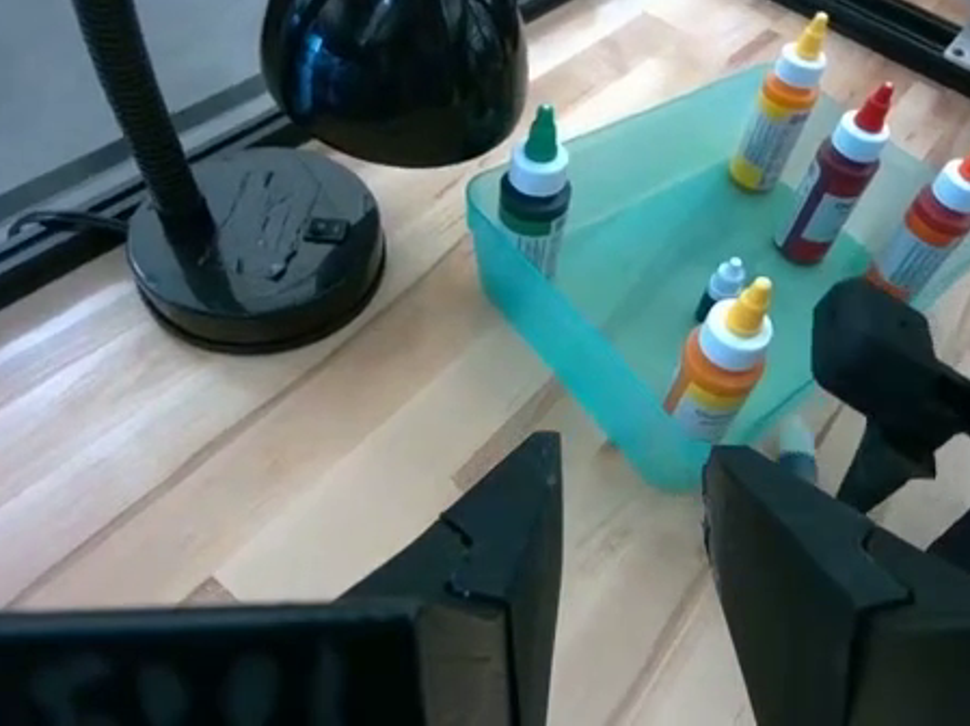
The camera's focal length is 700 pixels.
- Should someone push the lamp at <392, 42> rightward, as the camera sees it, to bring it within the gripper's reach?
- Yes
- Suppose the lens faces north horizontally: is the teal tray at <662, 217> more to the east or west of the image centre?
- East
- Would a gripper moving from the lamp to the green cap at <541, 145> need to go rightward in the frame?
- Yes
- Pulling the bottle at <843, 167> to centre it in the picture: is the trailing edge its right or left side?
- Right
- Which way should the wrist camera pan, right or left, to push the teal tray at <662, 217> out of the image soonest?
- Left
- If the image gets a direction arrow showing which way the gripper must move to reach the bottle at <843, 167>, does it point right or left?
- Right
